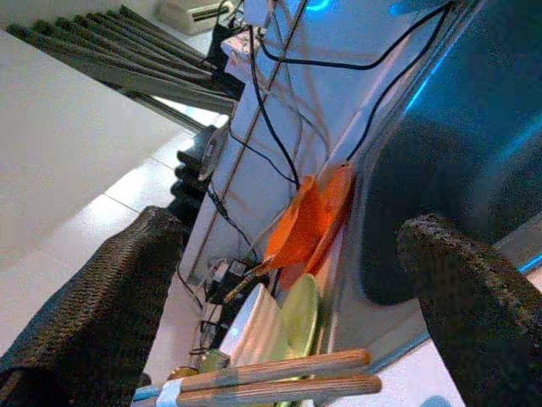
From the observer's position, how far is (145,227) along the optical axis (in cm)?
8.3

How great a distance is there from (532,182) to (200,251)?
0.72 meters

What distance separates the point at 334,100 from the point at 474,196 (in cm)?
26.5

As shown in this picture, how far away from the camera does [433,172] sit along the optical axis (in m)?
0.46

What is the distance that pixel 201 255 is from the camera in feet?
2.96

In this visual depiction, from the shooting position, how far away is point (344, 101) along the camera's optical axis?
57.0 cm

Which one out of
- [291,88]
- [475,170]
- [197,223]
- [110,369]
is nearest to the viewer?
[110,369]

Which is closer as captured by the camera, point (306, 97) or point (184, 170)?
point (306, 97)

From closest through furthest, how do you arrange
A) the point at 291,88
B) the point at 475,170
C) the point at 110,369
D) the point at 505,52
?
1. the point at 110,369
2. the point at 505,52
3. the point at 475,170
4. the point at 291,88

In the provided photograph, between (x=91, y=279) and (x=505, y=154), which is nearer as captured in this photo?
(x=91, y=279)

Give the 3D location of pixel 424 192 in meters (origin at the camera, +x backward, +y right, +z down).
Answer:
(-0.444, 0.201, -0.006)

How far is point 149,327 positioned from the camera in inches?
2.96

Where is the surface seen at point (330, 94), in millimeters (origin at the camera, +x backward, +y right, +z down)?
(-569, 98, -174)

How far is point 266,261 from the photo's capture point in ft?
1.64

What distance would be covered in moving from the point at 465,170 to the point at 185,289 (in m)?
0.79

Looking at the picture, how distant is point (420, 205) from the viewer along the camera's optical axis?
0.43 metres

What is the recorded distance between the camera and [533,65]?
0.38 meters

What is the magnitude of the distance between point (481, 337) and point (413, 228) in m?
0.03

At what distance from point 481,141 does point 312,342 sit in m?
0.34

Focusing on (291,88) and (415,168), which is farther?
(291,88)

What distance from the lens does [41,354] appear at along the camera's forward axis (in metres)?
0.05

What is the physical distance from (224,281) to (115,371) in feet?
2.45

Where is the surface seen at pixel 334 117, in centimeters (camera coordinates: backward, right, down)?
(-59.0, 10.9, -14.0)
